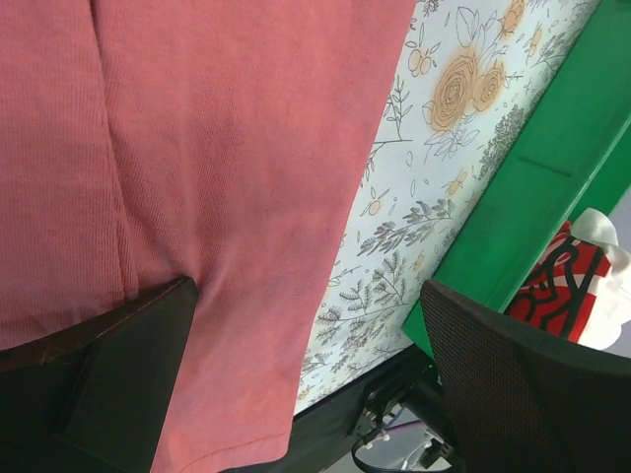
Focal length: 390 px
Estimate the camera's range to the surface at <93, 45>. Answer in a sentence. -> The surface at <93, 45> sits about 9.3 cm away.
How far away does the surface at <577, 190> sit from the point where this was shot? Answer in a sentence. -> The depth is 26.7 cm.
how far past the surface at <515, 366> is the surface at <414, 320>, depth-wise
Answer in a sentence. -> The surface at <414, 320> is 25.1 cm farther back.
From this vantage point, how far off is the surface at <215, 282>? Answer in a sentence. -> Its depth is about 15.3 cm.
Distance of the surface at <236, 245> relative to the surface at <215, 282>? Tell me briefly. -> Best guess: 1.7 cm.
